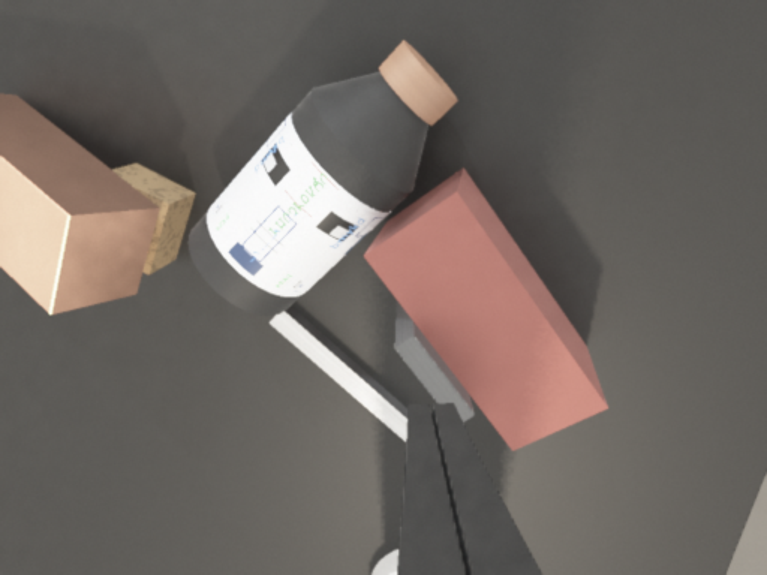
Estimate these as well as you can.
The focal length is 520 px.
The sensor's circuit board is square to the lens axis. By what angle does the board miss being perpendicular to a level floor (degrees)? 65
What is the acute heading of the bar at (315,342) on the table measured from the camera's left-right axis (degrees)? 42
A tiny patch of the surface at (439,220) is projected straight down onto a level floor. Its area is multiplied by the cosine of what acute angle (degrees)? 0
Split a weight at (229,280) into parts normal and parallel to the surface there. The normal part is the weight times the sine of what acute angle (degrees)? 86
